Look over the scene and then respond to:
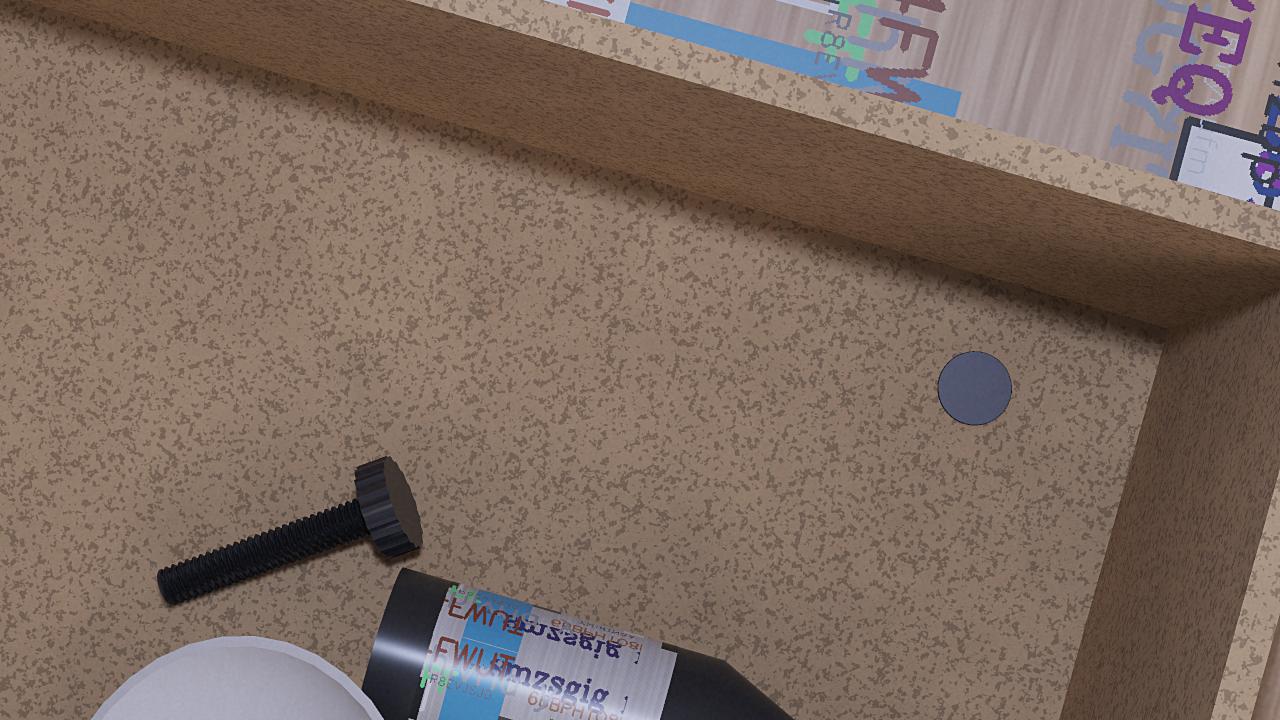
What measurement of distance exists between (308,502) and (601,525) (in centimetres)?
8.8

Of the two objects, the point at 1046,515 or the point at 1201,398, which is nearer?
the point at 1201,398

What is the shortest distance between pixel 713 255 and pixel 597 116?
0.118 m

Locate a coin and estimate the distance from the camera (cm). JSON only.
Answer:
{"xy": [974, 388], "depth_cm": 90.0}

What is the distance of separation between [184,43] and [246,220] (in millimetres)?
56

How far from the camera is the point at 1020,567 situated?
89.9 cm

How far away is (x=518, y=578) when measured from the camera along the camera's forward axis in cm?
89.9

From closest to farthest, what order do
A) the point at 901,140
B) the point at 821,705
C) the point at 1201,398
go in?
the point at 901,140 → the point at 1201,398 → the point at 821,705

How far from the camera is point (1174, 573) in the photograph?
2.550 ft

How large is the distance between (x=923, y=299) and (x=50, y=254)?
26.2cm

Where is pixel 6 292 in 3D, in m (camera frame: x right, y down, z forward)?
(-0.190, -0.020, 0.903)

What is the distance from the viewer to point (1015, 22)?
0.911 m

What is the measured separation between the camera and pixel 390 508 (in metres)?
0.868

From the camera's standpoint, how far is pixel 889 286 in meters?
0.904

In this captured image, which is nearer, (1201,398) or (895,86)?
(1201,398)

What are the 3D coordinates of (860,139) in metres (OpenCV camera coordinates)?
(0.051, -0.051, 0.702)

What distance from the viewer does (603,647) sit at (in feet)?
2.810

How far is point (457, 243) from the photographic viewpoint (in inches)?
35.60
